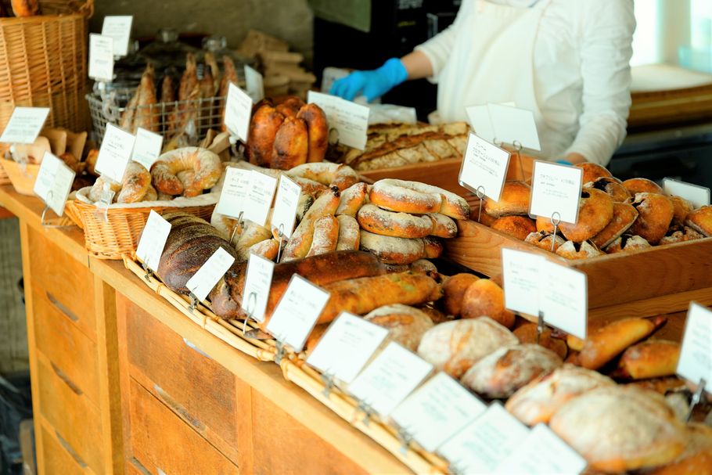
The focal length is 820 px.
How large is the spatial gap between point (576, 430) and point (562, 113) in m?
2.33

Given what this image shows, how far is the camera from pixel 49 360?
2.77 meters

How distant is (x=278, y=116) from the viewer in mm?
2518

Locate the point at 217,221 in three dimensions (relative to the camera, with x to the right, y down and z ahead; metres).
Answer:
(-0.35, -0.04, 2.04)

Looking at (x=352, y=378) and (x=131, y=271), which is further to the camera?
(x=131, y=271)

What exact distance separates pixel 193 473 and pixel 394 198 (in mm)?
816

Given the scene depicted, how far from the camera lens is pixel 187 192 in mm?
2197

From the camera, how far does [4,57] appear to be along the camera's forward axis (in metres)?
2.75

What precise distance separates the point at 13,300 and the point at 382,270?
2661mm

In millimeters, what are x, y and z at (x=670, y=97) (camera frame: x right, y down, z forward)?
(1582, -703, 4109)

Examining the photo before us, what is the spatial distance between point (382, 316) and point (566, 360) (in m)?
0.33

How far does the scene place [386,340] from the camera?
139cm

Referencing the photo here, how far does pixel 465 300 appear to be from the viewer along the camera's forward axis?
5.08ft

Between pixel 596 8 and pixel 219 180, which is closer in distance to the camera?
pixel 219 180

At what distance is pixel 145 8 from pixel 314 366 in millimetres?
2996

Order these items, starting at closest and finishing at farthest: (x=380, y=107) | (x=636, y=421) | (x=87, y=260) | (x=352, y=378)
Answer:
1. (x=636, y=421)
2. (x=352, y=378)
3. (x=87, y=260)
4. (x=380, y=107)

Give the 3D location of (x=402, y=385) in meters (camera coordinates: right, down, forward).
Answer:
(0.07, 0.23, 1.28)

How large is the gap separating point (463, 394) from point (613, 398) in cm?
22

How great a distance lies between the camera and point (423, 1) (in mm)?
4051

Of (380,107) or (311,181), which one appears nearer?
(311,181)

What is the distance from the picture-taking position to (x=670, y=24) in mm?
4520

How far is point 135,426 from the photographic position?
222cm

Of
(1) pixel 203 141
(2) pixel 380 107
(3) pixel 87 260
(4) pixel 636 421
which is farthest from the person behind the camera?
(2) pixel 380 107
